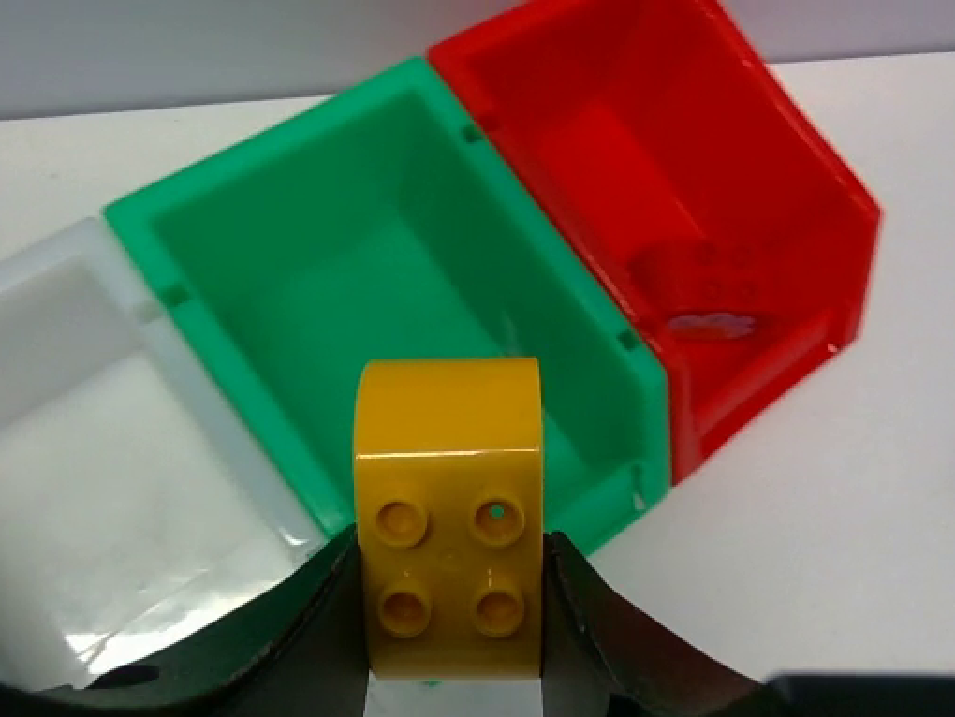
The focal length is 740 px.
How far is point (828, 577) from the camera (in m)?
0.331
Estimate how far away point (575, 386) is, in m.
0.281
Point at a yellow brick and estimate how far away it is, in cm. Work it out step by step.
Location: (446, 502)
Opposite edges: (448, 360), (448, 678)
Apparent span = 678 - 360 = 318 px
Physical span: about 5.7 cm
Depth = focal length * physical span / apparent span = 740 * 5.7 / 318 = 13.3 cm
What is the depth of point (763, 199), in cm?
31.4
